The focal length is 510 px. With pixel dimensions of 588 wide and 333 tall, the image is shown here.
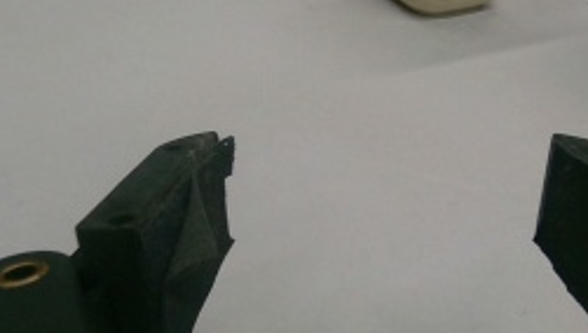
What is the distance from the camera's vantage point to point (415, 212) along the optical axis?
0.661ft

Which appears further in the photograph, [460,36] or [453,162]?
[460,36]

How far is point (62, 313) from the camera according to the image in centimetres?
6.7

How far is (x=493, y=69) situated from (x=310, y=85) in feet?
0.37

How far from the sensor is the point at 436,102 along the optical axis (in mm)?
263

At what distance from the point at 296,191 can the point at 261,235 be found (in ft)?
0.09

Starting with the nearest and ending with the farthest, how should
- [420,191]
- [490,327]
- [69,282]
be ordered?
[69,282], [490,327], [420,191]

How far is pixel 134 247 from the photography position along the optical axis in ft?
0.25

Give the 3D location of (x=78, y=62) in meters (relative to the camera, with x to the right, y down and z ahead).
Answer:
(-0.106, -0.052, 0.274)

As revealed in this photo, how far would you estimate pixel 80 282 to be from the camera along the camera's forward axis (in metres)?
0.08

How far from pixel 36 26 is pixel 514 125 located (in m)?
0.26

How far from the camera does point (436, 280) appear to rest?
0.578 feet

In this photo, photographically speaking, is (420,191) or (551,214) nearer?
(551,214)

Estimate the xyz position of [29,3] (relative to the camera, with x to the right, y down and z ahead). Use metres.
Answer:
(-0.149, -0.092, 0.318)

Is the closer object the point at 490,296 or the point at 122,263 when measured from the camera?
the point at 122,263

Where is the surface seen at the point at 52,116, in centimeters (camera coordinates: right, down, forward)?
(-10.4, -2.1, 23.9)

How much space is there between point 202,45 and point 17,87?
92mm

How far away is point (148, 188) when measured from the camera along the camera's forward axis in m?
0.09

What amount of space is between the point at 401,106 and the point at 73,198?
154mm

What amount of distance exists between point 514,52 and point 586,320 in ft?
0.64

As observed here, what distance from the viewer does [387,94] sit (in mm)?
266

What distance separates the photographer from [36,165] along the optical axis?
0.21m

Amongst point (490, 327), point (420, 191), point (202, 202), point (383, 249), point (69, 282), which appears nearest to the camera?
point (69, 282)
